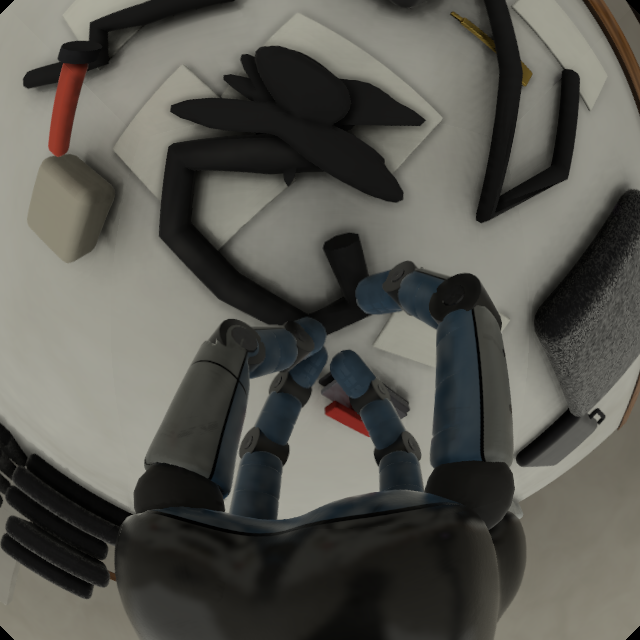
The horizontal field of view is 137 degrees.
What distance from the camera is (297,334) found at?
10.7 centimetres

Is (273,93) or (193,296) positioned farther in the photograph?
(193,296)

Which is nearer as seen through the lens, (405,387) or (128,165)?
(128,165)

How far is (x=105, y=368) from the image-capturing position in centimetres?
21.4

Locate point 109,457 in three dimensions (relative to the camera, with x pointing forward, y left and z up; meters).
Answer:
(0.333, 0.384, -0.251)

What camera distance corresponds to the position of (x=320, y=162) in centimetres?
10.9

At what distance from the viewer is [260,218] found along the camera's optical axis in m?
0.15

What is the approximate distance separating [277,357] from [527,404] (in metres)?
0.37

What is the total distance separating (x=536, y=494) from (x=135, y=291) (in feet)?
7.25

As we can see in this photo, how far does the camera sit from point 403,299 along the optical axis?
0.301ft

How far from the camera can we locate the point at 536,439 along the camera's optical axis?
336 millimetres

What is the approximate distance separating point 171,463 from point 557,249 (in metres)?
0.28

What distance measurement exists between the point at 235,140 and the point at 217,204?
1.80 inches

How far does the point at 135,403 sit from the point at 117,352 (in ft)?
0.25

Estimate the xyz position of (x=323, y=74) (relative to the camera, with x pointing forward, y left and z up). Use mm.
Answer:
(81, -2, 107)

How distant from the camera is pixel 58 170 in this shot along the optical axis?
83 mm

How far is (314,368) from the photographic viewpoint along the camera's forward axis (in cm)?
13.2

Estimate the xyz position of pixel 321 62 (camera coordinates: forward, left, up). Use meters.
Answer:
(0.098, -0.001, 0.142)

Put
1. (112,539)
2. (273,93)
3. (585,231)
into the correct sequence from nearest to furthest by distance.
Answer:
(273,93) < (585,231) < (112,539)

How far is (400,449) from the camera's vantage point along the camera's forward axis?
0.11 metres

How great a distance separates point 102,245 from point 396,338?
0.24 m

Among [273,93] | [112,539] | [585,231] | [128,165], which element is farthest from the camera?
[112,539]

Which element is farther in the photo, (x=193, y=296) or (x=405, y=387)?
(x=405, y=387)
